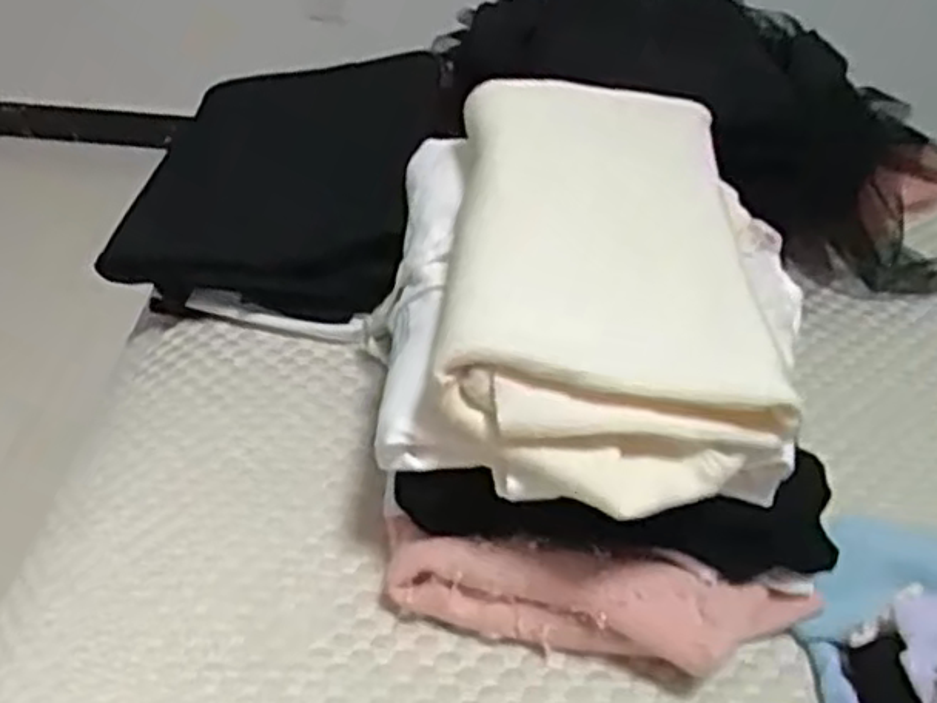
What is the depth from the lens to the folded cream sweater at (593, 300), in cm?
58.5
